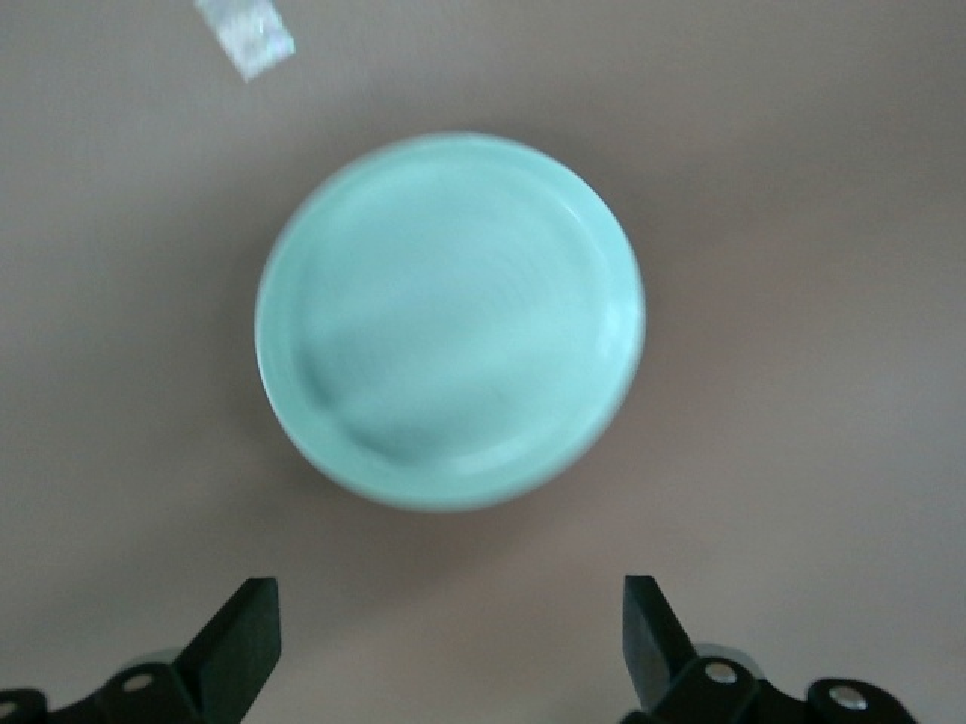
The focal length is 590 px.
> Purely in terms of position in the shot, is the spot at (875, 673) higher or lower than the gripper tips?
Lower.
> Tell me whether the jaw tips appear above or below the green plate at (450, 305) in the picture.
Below.
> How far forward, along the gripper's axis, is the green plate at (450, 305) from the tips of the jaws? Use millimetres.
126 mm.
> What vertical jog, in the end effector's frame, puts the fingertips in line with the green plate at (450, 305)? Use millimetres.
82 mm up.
